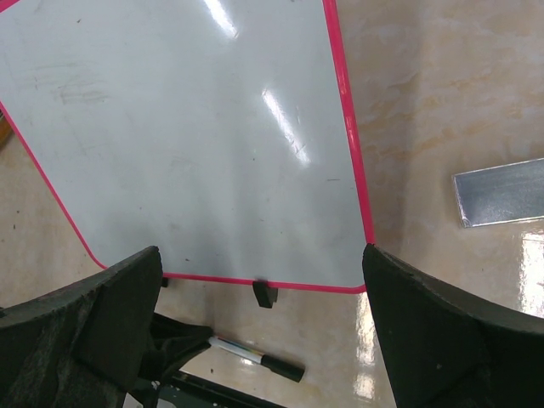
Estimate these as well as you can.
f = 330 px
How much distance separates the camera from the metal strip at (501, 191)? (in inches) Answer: 8.4 inches
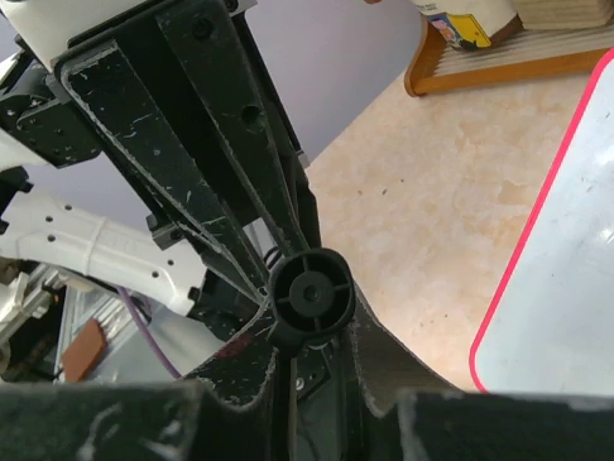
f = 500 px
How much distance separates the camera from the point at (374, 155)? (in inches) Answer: 27.3 inches
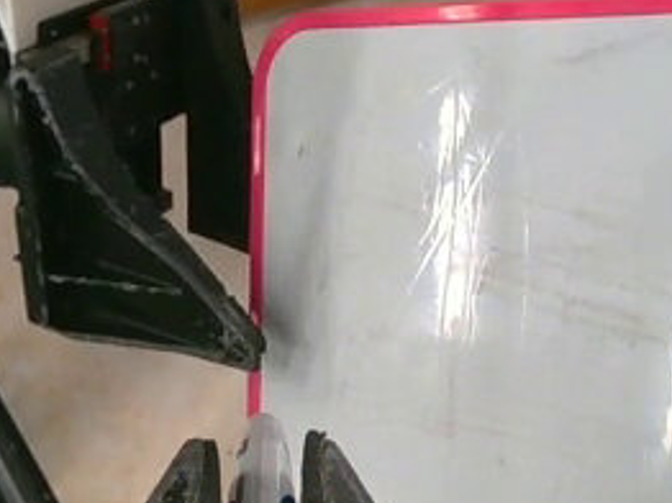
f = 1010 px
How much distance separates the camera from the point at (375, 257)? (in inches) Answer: 13.1 inches
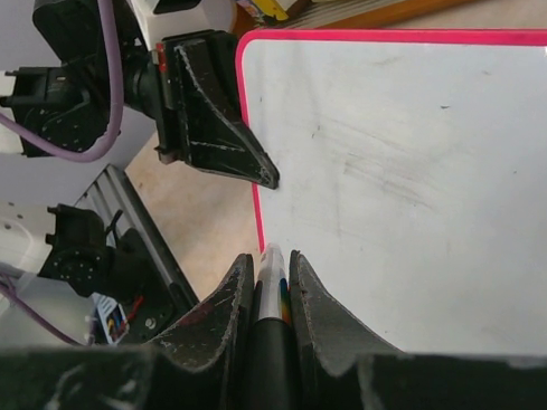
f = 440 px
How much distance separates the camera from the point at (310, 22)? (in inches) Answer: 24.9 inches
